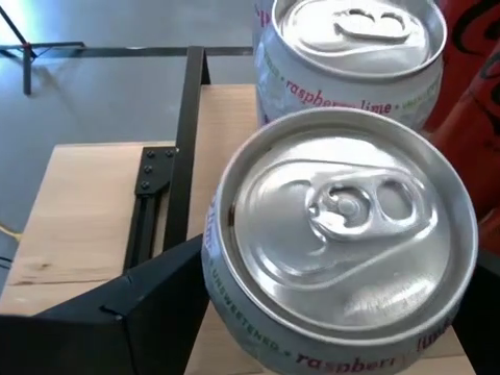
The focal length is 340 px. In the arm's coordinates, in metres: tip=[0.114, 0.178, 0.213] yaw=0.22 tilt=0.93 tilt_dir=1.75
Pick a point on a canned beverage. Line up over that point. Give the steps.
Canned beverage: pixel (339, 254)
Spot straight below the gripper: (327, 249)
Error right in the picture ≈ -0.003 m
Error up in the picture ≈ -0.016 m
Picture right, in the arm's axes = (cos(yaw), sin(yaw)) = (cos(0.22), sin(0.22)) = (0.976, 0.218)
Picture up, in the arm's axes = (-sin(yaw), cos(yaw)) = (-0.218, 0.976)
Move = error right × picture right + error up × picture up = -0.003 × (0.976, 0.218) + (-0.016) × (-0.218, 0.976) = (0.001, -0.016) m
Goal = tip + move = (0.114, 0.178) + (0.001, -0.016) = (0.115, 0.162) m
Distance to move = √(0.001² + (-0.016)²) = 0.016 m
Lined up before the move (within 0.02 m)? 0.016 < 0.02, so yes
